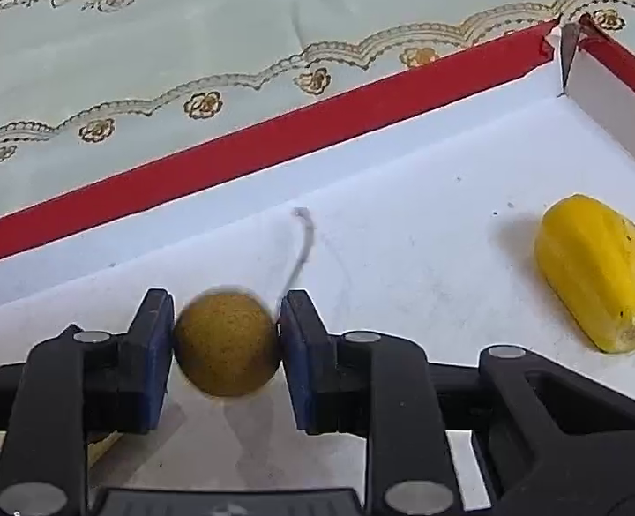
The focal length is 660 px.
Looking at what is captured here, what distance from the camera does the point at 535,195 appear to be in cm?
23.5

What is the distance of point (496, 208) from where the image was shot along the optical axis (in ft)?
0.767

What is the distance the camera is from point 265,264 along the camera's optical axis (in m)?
0.231

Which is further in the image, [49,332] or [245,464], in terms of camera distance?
[49,332]

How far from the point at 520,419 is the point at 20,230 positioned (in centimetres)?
19.4

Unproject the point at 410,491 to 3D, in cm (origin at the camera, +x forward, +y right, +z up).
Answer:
(6.8, 1.0, -2.5)

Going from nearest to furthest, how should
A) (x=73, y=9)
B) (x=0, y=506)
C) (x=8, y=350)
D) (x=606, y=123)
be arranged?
(x=0, y=506), (x=8, y=350), (x=606, y=123), (x=73, y=9)

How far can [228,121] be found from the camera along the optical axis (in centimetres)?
29.0

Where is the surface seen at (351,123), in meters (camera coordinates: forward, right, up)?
(0.241, 0.013, 0.049)

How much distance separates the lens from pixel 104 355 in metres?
0.104

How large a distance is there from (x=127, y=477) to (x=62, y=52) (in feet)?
0.889

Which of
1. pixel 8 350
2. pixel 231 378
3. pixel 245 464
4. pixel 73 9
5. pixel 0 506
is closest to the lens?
pixel 0 506

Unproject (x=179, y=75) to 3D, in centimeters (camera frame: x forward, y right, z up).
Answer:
(32.3, -7.0, 9.3)

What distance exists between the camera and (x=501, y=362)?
100 millimetres

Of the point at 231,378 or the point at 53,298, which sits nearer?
the point at 231,378

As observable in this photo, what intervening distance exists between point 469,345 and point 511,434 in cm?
12.2

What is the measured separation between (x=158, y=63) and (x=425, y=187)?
17.2 centimetres

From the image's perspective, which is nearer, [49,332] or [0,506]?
[0,506]

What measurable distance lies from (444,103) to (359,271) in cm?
7.7

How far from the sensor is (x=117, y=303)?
226 millimetres

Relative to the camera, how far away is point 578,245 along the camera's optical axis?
19.0 cm

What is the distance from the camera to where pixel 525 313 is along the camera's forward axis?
0.677 feet

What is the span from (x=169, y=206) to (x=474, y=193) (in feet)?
0.367
